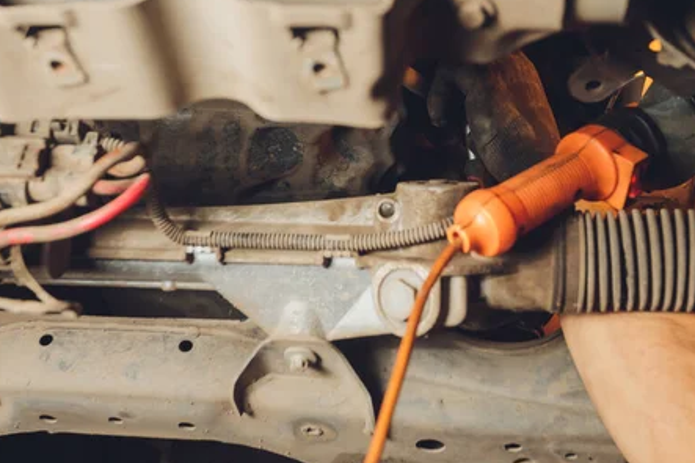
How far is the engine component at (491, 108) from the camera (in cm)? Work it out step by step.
Edges: (456, 64), (500, 182)
True size ≈ 15.8 cm
Size in the image = √((500 - 456)² + (182 - 64)²) = 126 px
Focal length ≈ 730 px
Depth = focal length · true size / size in the image = 730 · 15.8 / 126 = 91.5 cm
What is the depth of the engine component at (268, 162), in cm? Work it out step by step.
Edges: (148, 157), (391, 146)
True size ≈ 31.3 cm
Size in the image = √((391 - 148)² + (157 - 146)²) = 243 px
Depth = focal length · true size / size in the image = 730 · 31.3 / 243 = 94.0 cm
